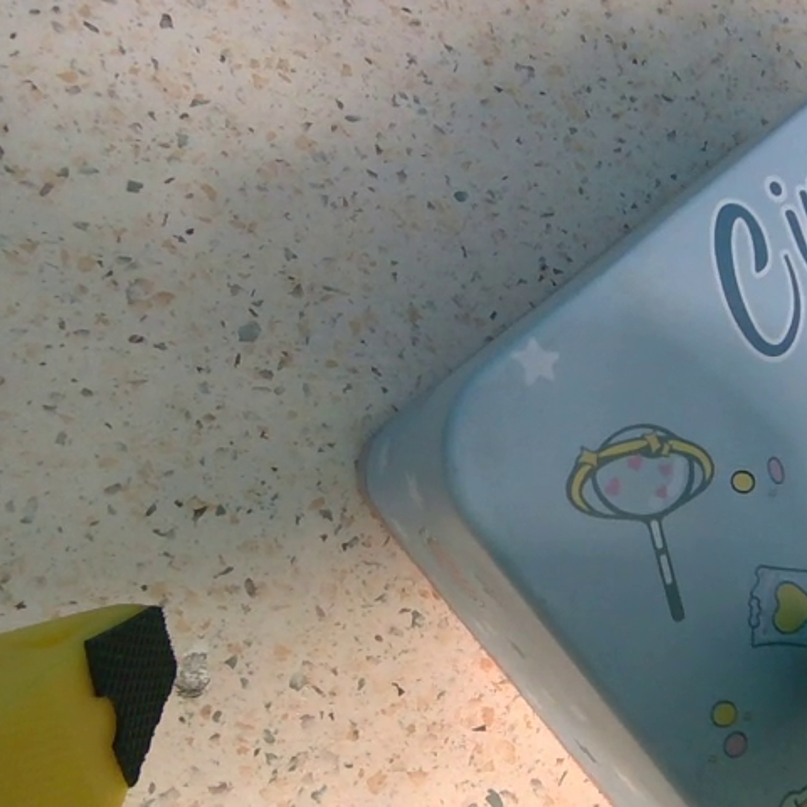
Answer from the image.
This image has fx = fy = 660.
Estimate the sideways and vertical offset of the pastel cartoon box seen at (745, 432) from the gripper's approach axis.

3.6 cm right, 2.7 cm up.

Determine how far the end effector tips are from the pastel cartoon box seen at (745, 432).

About 4.7 cm.

